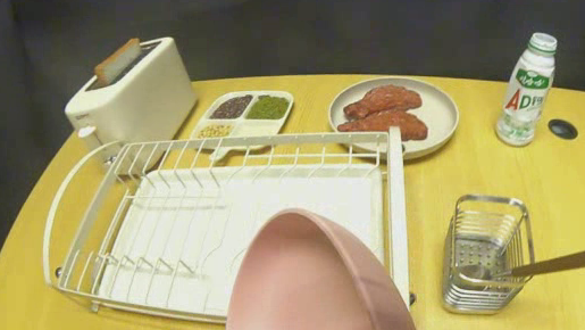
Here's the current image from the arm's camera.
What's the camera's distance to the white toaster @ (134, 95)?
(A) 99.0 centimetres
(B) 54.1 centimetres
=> B
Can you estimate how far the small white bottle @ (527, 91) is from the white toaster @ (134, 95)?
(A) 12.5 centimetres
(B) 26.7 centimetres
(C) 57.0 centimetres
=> C
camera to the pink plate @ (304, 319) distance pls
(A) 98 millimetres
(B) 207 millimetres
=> B
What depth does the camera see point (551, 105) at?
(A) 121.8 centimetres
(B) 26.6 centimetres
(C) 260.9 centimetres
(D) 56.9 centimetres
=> D
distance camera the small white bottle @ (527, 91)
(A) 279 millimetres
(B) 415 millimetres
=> B
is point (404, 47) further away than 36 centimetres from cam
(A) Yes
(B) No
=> A
